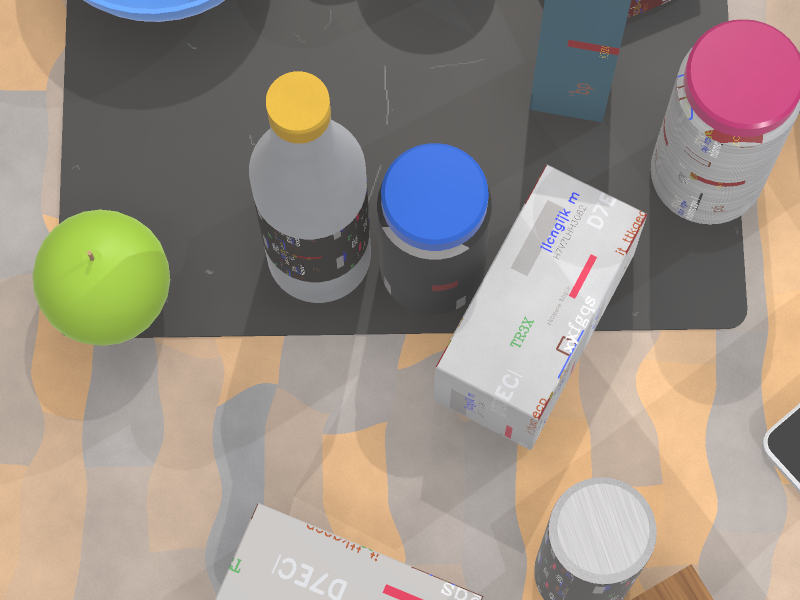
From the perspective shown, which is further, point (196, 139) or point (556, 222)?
point (196, 139)

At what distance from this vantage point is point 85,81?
4.016 feet

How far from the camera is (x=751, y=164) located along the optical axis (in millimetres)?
1099

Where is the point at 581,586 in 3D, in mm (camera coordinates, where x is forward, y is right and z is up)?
(1026, 90, -142)

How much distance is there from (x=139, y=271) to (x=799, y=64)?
0.368 metres

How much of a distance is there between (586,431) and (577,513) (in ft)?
0.503

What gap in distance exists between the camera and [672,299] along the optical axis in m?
1.183

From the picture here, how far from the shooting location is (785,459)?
3.770ft

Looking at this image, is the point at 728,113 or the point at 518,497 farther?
the point at 518,497

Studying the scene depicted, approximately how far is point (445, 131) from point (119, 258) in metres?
0.215

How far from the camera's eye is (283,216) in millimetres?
1050

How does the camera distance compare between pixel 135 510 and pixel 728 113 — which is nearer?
pixel 728 113

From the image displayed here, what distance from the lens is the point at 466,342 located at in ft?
3.608

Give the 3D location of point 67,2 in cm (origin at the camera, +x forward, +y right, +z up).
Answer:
(123.9, -19.9, 17.8)

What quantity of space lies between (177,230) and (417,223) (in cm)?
19.3

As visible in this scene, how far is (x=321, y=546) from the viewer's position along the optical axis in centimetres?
107.4

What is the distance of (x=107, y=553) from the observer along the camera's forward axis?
45.06 inches
